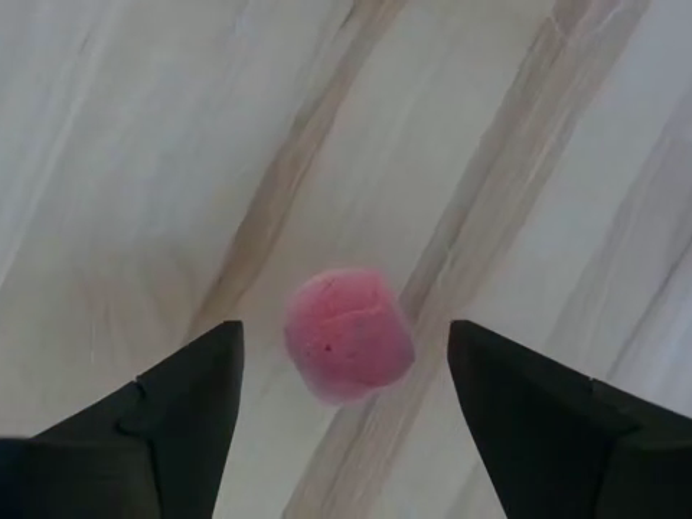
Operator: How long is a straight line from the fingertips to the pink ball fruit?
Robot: Approx. 0.4 centimeters
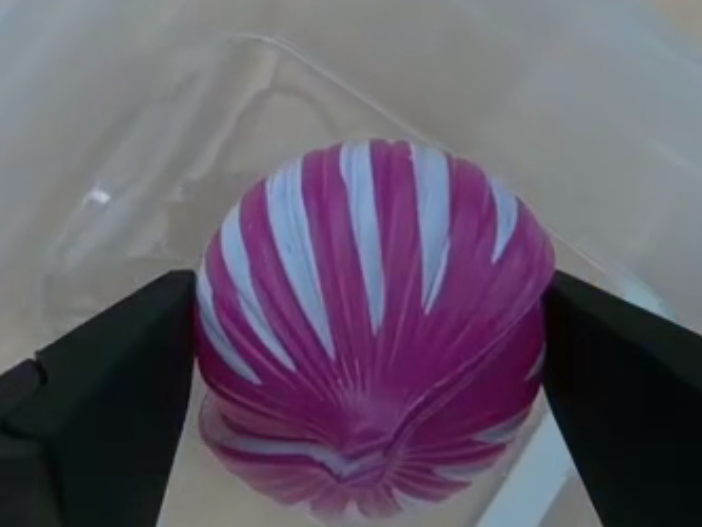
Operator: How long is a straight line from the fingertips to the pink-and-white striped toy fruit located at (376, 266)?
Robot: Approx. 2.2 centimeters
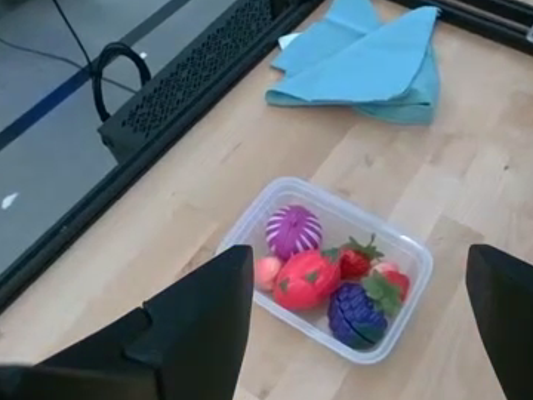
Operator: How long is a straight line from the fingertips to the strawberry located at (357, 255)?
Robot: Approx. 34.4 centimeters
